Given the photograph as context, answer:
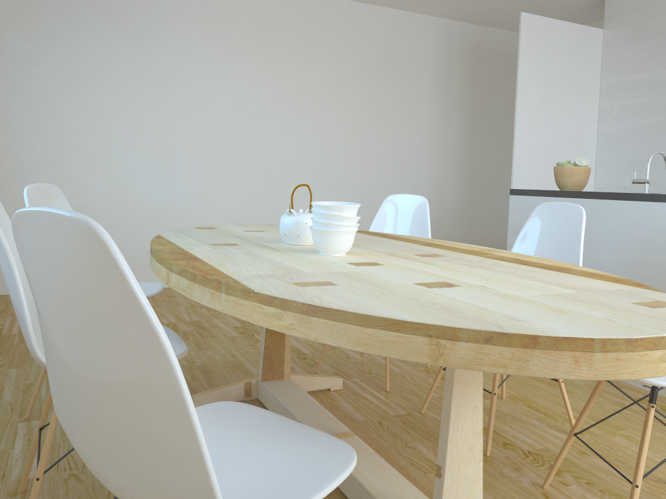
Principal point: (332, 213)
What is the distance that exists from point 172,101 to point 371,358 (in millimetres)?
2906

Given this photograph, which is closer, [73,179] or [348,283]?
[348,283]

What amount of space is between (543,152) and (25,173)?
4.19 metres

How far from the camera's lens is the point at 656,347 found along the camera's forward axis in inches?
35.2

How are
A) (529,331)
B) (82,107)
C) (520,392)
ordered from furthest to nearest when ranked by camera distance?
(82,107)
(520,392)
(529,331)

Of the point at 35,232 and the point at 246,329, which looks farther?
the point at 246,329

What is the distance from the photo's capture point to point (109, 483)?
83 cm

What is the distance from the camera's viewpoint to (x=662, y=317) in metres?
1.02

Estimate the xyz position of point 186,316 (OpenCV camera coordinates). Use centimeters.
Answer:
(-100, 70, 394)

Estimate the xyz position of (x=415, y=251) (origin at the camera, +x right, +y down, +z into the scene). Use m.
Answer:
(0.28, 0.13, 1.93)

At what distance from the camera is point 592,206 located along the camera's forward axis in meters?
3.07

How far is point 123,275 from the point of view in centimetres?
66

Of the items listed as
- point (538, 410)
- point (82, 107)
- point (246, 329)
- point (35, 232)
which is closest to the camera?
point (35, 232)

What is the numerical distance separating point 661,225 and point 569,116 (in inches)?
98.8

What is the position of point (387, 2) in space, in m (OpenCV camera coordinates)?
(0.52, -2.03, 5.53)

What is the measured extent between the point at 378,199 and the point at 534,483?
406cm

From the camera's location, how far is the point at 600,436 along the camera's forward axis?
2.23 meters

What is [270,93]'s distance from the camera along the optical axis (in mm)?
5232

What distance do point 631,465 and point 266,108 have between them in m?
4.05

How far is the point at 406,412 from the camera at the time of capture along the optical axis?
2404 mm

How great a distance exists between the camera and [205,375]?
276 cm

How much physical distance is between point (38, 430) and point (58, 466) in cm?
27

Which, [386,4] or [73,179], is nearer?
[73,179]
